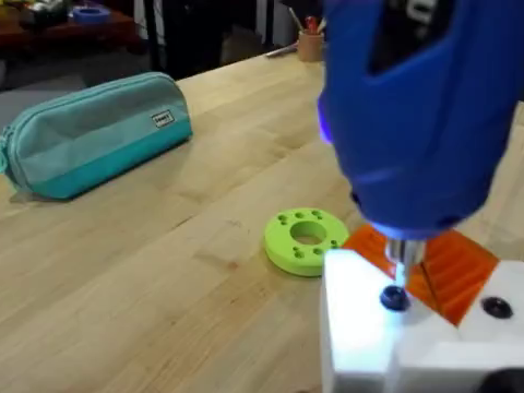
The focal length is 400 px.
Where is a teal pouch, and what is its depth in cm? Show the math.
Pixel: (97, 130)
Opposite edges: (6, 175), (179, 89)
Size in the image = √((179 - 6)² + (175 - 89)²) = 193 px
True size ≈ 21.5 cm
Depth = focal length × true size / size in the image = 400 × 21.5 / 193 = 44.6 cm
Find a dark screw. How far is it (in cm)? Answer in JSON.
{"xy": [393, 297], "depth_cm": 9.4}
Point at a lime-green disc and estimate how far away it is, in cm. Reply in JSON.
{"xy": [306, 240], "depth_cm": 41.3}
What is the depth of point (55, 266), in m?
0.36
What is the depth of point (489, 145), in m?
0.08
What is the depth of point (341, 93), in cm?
8.2
